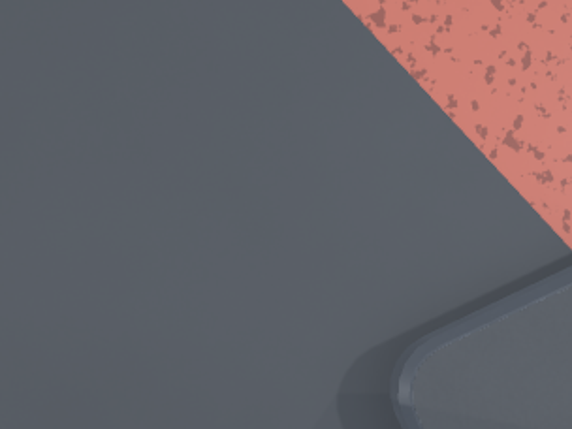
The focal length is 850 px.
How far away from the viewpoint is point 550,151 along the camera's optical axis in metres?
0.166

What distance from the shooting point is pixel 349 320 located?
15.7cm

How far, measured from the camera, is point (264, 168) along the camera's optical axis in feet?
0.515

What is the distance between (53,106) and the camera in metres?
0.152

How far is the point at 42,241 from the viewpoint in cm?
14.9

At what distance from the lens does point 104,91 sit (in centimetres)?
15.4

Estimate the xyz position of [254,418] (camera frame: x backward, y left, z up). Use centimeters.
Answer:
(-15.2, 0.5, -3.7)

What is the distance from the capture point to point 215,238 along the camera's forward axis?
0.154 m

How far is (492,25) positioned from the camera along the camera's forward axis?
167 millimetres

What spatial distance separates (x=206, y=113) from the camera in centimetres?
15.6
